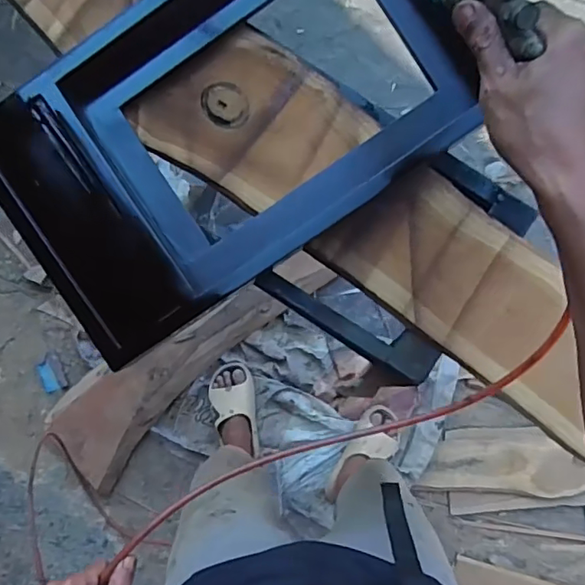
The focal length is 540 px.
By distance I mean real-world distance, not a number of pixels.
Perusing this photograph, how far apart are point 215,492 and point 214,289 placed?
32.3cm

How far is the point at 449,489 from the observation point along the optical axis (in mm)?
1306

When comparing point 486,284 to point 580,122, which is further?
point 486,284

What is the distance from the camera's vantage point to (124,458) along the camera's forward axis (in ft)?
4.157

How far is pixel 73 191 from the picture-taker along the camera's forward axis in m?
0.558

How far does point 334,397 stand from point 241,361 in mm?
247

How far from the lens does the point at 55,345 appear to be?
1.318 metres

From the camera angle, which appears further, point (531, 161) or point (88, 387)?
point (88, 387)

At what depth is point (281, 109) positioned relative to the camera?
61.3 centimetres

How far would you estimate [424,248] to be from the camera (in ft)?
2.027

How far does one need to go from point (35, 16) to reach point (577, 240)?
0.597 meters

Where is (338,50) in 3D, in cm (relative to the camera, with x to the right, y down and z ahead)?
(11.0, -59.5, 138.6)

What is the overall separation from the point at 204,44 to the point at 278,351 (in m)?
0.826

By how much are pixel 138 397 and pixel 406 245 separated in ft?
2.881

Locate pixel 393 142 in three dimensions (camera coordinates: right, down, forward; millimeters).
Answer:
(106, -158, 596)

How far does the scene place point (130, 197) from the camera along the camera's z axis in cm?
57.3

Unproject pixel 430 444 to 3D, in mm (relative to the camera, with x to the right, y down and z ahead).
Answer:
(338, 379, 1320)

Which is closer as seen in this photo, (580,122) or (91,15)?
(580,122)

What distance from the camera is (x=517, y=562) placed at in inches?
51.47

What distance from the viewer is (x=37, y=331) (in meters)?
1.312

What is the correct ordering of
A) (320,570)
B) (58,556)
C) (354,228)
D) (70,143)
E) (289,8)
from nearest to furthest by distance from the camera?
(320,570)
(70,143)
(354,228)
(58,556)
(289,8)

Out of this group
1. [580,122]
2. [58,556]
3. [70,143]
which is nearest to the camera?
[580,122]

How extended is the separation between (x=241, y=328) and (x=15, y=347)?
56.2 centimetres
